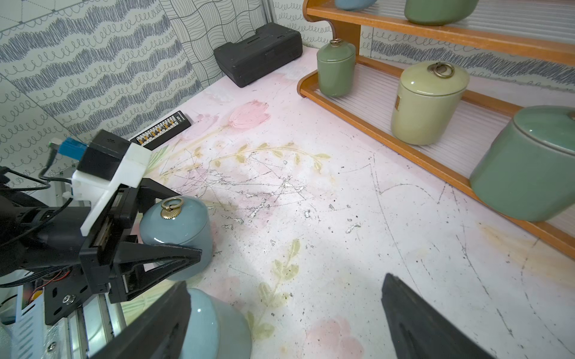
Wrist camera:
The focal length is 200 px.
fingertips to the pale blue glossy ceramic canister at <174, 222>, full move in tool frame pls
12.9 cm left, then 6.2 cm down, then 12.2 cm forward.
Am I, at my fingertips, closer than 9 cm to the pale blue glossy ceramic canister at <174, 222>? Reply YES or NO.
NO.
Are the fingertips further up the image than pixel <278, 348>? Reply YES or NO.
YES.
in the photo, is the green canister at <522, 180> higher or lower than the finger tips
Higher.
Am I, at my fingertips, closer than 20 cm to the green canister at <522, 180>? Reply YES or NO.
NO.
